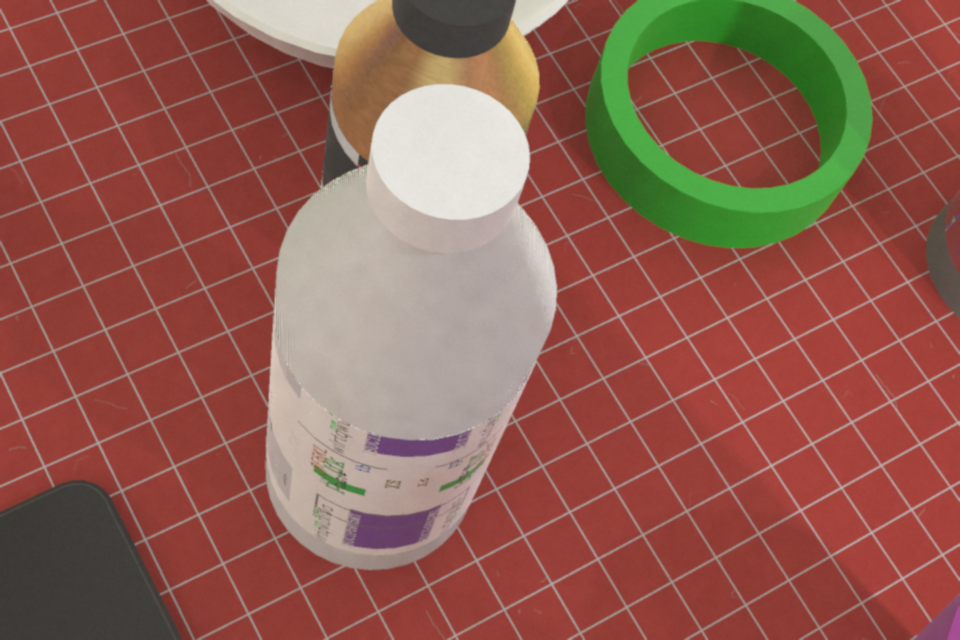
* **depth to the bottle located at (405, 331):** 29.1 cm
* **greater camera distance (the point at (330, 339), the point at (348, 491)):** the point at (348, 491)
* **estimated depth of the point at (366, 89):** 36.6 cm
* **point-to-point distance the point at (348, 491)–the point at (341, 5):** 20.5 cm
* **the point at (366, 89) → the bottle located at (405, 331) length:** 9.8 cm
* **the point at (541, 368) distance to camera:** 44.8 cm
